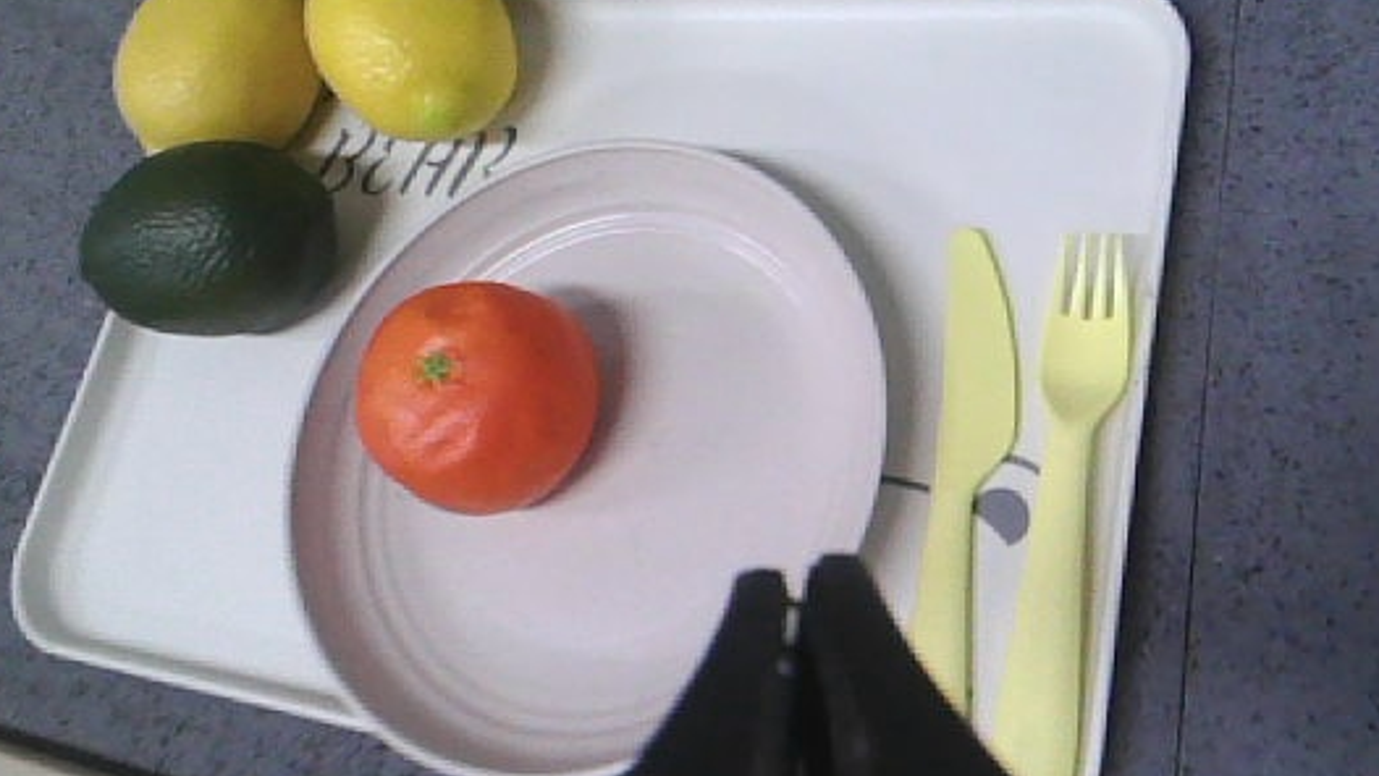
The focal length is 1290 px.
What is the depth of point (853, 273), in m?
0.374
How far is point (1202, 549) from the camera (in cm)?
34.4
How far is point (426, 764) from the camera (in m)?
0.359
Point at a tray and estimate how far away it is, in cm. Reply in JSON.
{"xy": [1008, 103], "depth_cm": 40.7}
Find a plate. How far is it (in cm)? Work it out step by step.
Location: (520, 646)
Edge pixels: (336, 673), (819, 222)
Size in the image = sqrt((819 - 336)^2 + (673 - 222)^2) = 661 px
Physical size: about 19.5 cm
Distance = focal length * physical size / size in the image = 1290 * 19.5 / 661 = 38.1 cm
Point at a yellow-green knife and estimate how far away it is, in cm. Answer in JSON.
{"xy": [979, 349], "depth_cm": 37.7}
